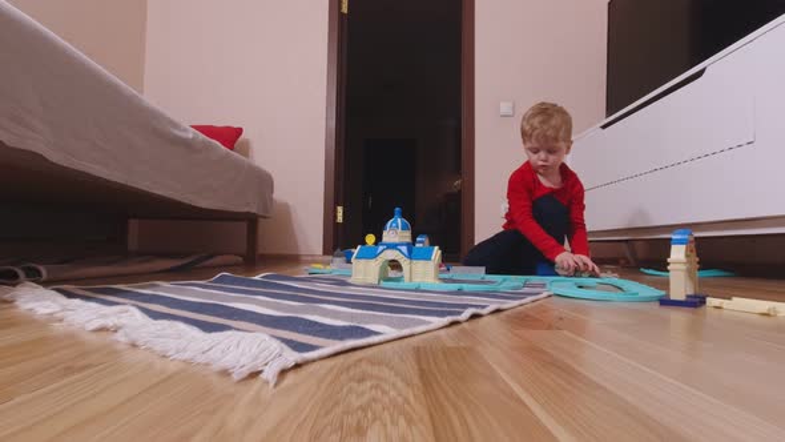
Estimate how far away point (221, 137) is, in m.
2.22
